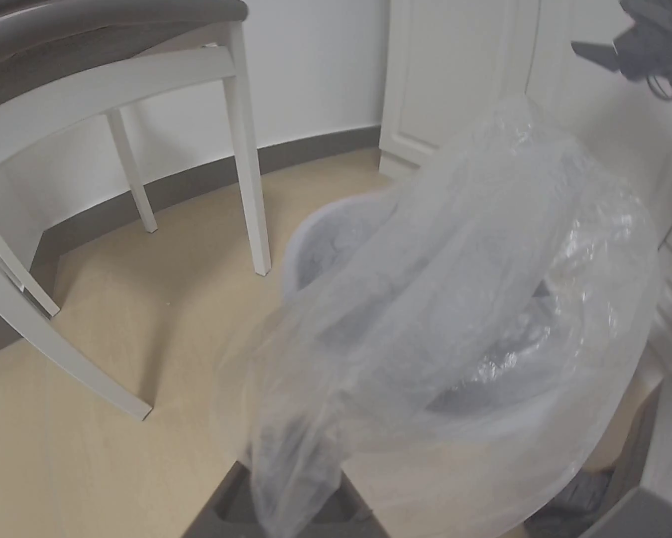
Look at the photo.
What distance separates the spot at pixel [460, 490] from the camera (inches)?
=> From the lens, the spot at pixel [460, 490] is about 10.2 in away.
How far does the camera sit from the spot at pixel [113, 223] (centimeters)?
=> Relative to the camera, the spot at pixel [113, 223] sits at a depth of 56.4 cm.
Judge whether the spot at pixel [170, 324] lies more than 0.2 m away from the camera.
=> Yes
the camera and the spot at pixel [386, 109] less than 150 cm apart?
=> Yes
